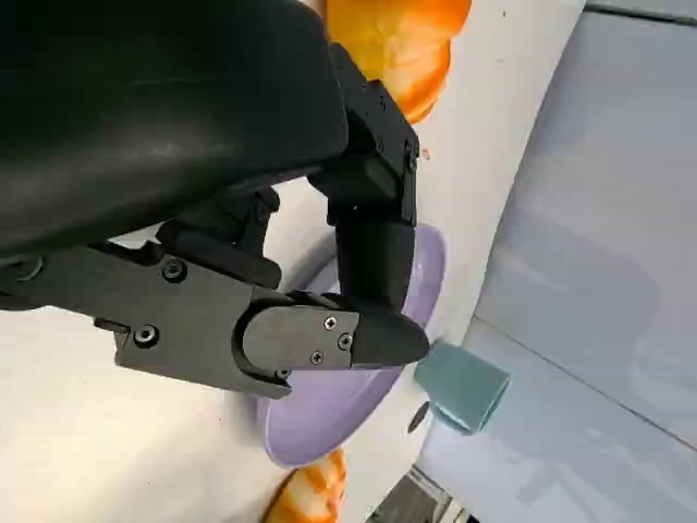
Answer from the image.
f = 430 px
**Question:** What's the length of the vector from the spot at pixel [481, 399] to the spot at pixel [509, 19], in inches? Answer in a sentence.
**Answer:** Taking depth into account, the spot at pixel [481, 399] and the spot at pixel [509, 19] are 14.9 in apart.

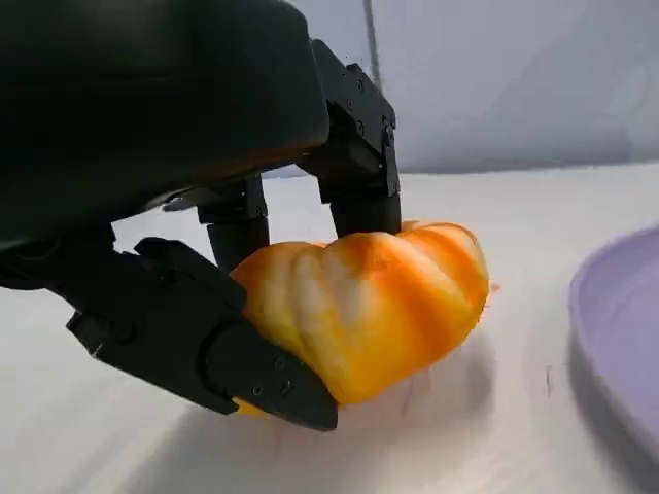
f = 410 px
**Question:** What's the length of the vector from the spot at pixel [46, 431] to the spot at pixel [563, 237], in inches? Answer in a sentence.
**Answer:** Taking depth into account, the spot at pixel [46, 431] and the spot at pixel [563, 237] are 11.6 in apart.

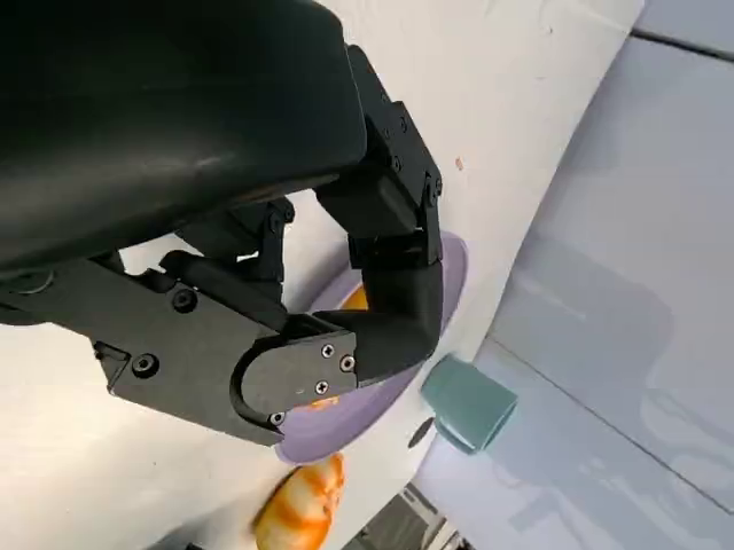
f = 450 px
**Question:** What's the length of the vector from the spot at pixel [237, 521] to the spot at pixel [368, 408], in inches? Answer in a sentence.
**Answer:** Taking depth into account, the spot at pixel [237, 521] and the spot at pixel [368, 408] are 5.5 in apart.

